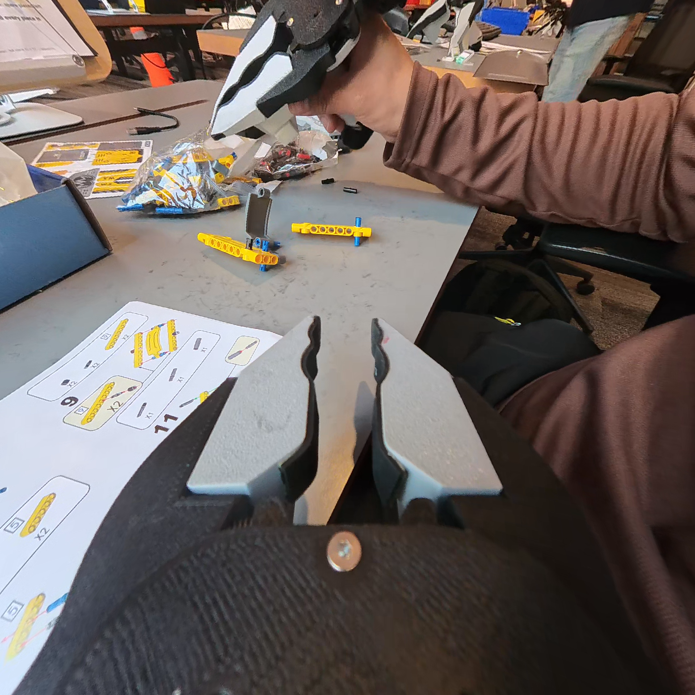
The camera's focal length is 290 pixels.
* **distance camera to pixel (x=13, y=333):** 186mm
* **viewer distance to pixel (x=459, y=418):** 80mm
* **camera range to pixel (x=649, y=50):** 2017mm
